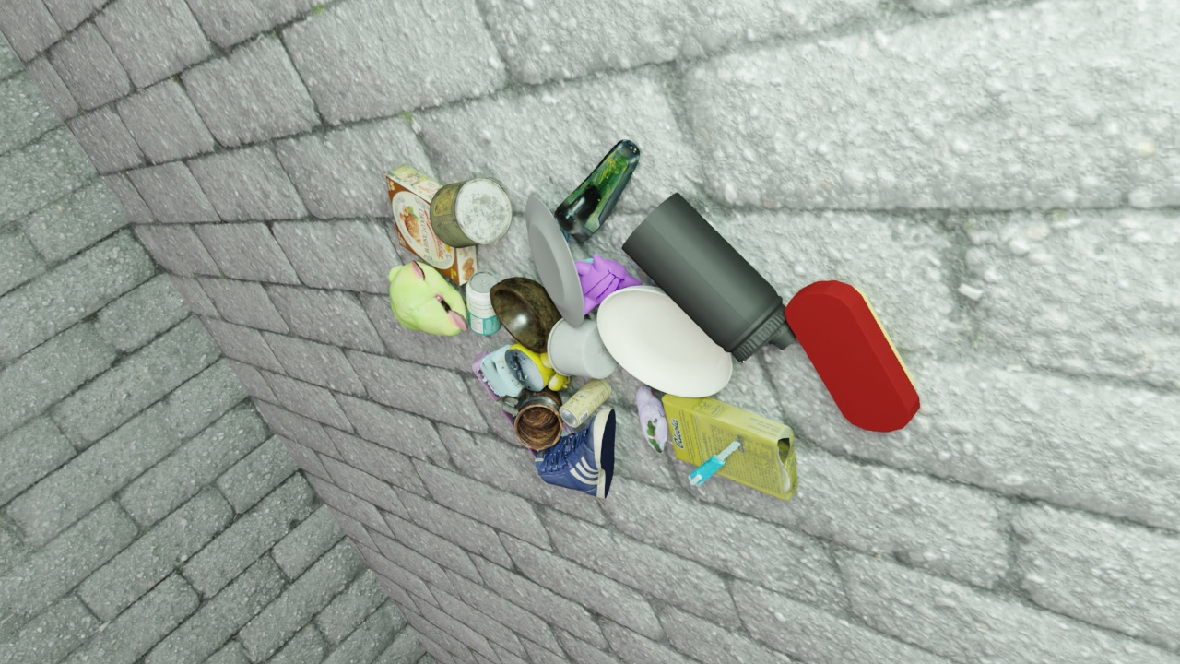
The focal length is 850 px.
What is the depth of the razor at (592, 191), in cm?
96.7
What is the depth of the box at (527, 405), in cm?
143.4
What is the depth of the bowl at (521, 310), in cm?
121.9
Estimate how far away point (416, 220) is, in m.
1.27
